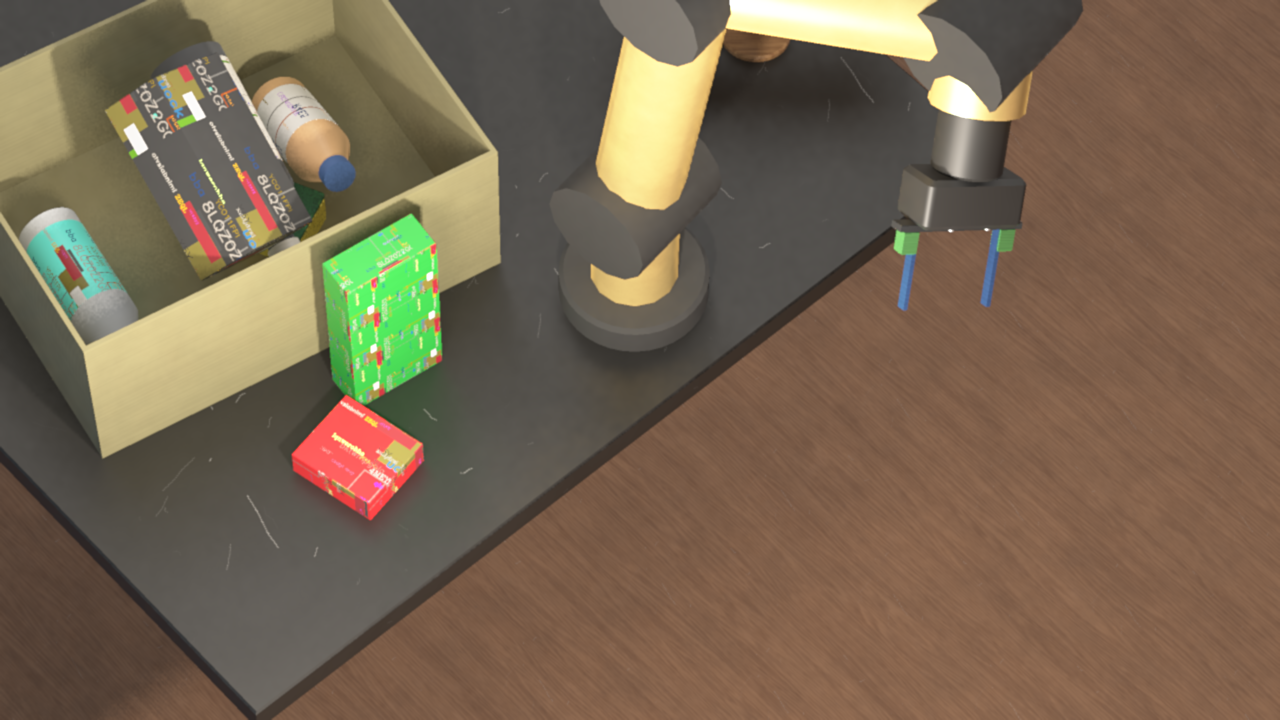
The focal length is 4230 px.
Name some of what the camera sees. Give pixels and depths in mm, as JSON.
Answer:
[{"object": "box", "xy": [208, 165], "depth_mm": 3592}]

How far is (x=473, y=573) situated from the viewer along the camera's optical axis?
4.363 meters

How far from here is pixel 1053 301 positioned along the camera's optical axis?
455.5 cm

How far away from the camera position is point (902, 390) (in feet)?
14.735

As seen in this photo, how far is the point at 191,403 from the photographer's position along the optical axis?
3683 millimetres

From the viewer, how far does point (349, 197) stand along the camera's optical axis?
3821 millimetres

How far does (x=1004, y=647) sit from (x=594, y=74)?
81.3 cm

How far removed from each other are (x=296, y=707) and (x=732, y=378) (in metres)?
0.598

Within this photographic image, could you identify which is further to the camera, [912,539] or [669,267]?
[912,539]

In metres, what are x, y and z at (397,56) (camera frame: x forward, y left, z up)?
(3.769, 0.216, 0.270)

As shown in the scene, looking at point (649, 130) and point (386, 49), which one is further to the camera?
point (386, 49)

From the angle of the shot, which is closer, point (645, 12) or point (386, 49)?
point (645, 12)

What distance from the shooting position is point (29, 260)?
3578 mm

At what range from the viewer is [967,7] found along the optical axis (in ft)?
10.827

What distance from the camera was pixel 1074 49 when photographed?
186.58 inches

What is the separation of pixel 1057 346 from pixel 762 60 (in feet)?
2.449

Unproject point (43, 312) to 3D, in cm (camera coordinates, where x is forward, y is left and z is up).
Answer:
(361.1, 50.9, 4.1)

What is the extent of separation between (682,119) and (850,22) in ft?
0.697
